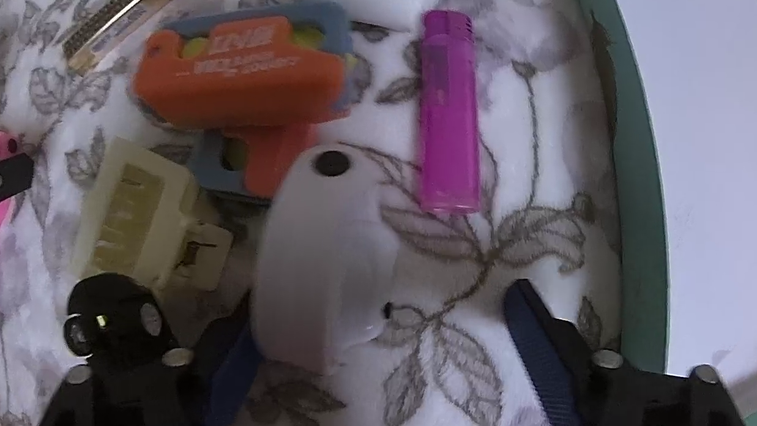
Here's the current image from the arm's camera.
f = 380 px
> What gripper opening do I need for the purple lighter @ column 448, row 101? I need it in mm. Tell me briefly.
To grasp the purple lighter @ column 448, row 101, the gripper must open about 20 mm.
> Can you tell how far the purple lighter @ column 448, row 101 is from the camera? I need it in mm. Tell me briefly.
In camera coordinates, the purple lighter @ column 448, row 101 has a depth of 128 mm.
